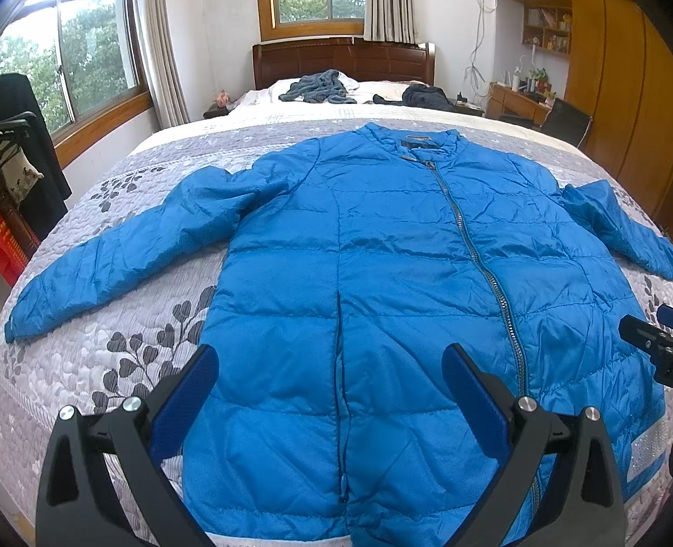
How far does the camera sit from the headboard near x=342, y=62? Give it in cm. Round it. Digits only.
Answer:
209
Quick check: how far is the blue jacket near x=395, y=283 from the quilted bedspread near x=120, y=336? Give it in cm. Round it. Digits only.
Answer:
25
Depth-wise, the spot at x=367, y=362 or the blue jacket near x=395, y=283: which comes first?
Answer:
spot at x=367, y=362
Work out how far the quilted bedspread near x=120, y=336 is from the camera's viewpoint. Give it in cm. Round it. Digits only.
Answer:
19
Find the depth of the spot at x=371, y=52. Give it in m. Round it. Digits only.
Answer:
2.01
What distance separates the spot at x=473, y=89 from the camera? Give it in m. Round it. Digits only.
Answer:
2.25
